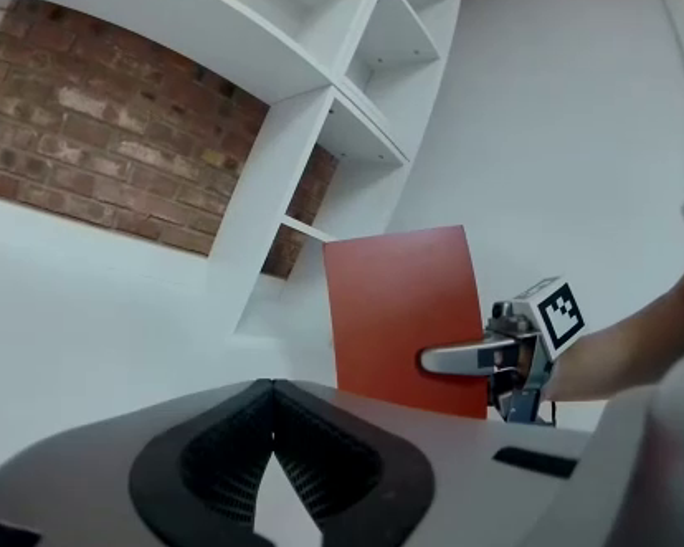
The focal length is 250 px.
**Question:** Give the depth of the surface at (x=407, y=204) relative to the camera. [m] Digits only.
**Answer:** 0.937

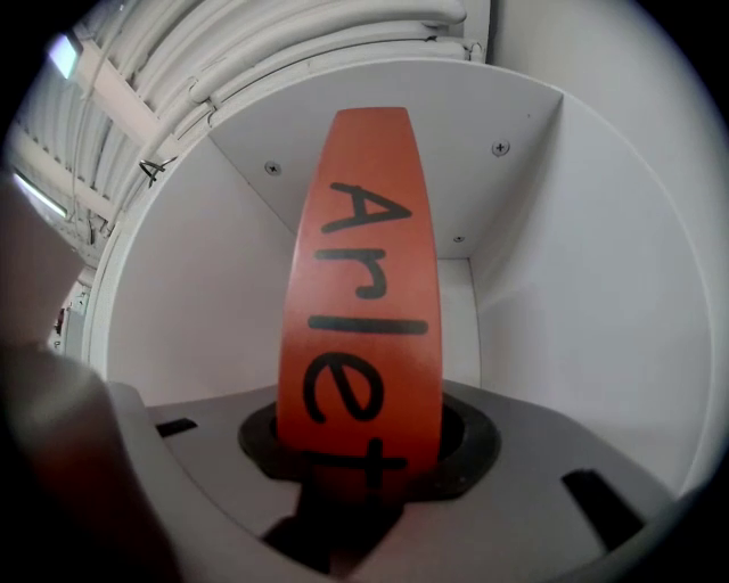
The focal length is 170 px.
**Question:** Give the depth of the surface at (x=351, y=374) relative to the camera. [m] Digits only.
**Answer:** 0.071

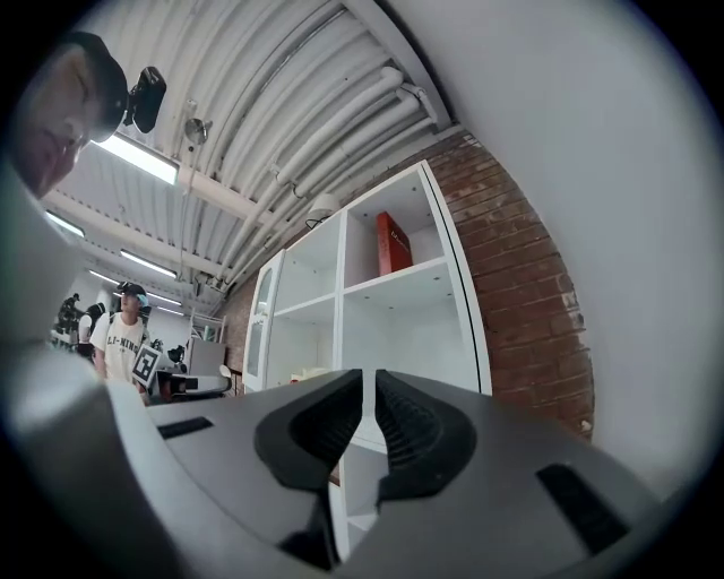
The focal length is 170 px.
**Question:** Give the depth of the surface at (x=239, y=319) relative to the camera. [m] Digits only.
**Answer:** 2.164

